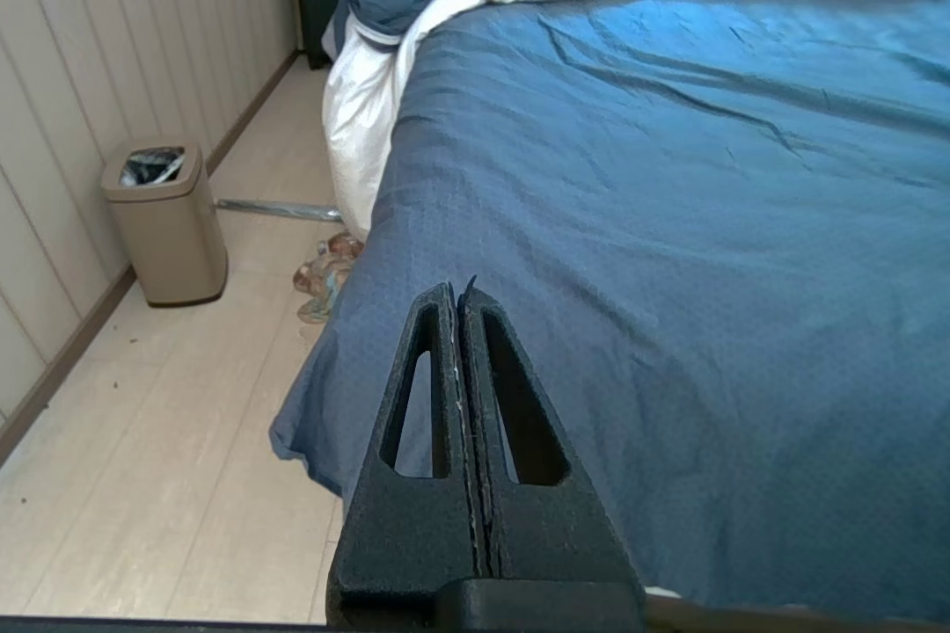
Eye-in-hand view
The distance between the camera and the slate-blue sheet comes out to 54cm.
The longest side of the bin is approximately 38cm.
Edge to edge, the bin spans 19cm.
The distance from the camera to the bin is 113cm.
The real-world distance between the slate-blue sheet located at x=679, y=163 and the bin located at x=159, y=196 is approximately 96cm.
